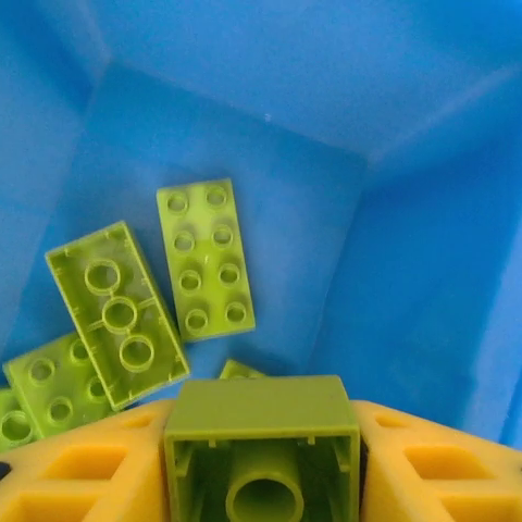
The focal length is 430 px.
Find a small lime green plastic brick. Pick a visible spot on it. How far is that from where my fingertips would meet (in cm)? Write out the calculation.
Where the fingertips would meet: at (263, 420), depth ≈ 9.4 cm
Small lime green plastic brick: at (209, 276), depth ≈ 17.6 cm
Ahead = object depth - fingertip depth = 17.6 - 9.4 = 8.2 cm
Right of the fingertips ≈ -2.1 cm
Down from the fingertips ≈ -2.9 cm
Distance = √(ahead² + right² + down²) = √(8.2² + (-2.1)² + (-2.9)²) = 8.9 cm
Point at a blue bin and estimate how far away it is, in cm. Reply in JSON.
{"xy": [413, 152], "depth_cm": 15.9}
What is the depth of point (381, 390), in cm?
12.7
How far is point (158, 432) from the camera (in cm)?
7.3
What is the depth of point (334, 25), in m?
0.12
